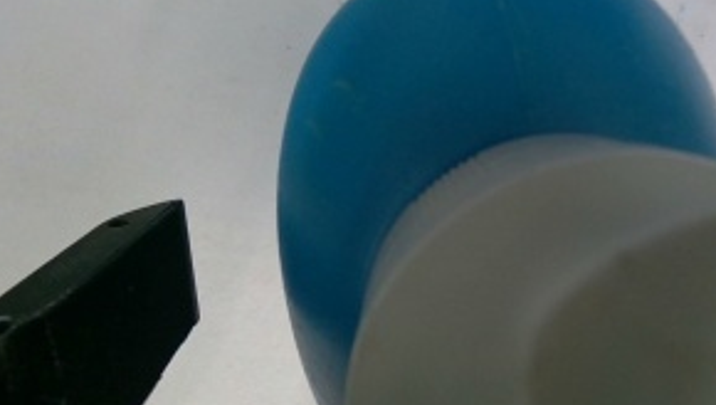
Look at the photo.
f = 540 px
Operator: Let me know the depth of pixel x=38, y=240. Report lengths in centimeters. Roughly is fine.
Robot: 24
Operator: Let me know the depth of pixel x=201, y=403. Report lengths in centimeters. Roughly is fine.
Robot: 25
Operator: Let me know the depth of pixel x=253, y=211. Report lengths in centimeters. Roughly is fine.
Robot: 23
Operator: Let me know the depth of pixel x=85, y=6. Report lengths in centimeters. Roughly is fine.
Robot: 21
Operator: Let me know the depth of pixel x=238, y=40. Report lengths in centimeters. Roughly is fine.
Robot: 21
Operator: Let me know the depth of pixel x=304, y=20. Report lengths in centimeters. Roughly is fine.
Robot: 21
